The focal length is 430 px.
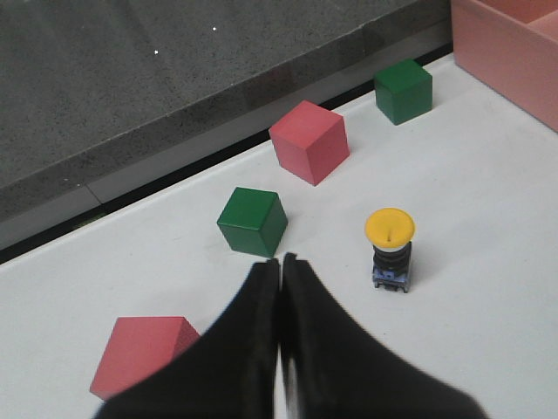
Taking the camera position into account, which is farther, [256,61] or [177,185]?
[177,185]

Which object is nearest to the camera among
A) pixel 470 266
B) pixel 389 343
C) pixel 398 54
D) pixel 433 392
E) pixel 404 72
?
pixel 433 392

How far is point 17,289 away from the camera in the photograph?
49.1 cm

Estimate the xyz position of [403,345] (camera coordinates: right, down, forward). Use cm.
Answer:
(10.0, 12.5, 34.7)

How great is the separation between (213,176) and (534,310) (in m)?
0.365

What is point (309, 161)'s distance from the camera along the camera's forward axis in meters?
0.458

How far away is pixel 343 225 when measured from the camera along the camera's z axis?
1.448 ft

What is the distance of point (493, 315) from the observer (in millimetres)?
345

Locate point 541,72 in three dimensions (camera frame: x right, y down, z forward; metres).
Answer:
(0.254, -0.114, 0.418)

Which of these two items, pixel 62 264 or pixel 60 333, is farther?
pixel 62 264

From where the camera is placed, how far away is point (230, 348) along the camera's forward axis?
74 mm

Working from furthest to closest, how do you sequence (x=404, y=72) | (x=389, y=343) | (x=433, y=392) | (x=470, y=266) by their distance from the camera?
(x=404, y=72) > (x=470, y=266) > (x=389, y=343) > (x=433, y=392)

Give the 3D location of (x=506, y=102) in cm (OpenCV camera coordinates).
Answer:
(25.8, -9.9, 49.1)

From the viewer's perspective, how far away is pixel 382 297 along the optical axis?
38.0cm

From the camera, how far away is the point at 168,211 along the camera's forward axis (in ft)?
1.698

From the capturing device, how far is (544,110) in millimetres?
444

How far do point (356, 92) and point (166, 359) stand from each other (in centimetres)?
39.5

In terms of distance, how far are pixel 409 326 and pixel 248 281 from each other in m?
0.289

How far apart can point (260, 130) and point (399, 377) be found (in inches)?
19.43

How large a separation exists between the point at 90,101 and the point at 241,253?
0.939ft

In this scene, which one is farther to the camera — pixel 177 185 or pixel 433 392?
pixel 177 185

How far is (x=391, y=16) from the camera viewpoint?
1.649 ft

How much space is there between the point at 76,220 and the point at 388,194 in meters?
0.383
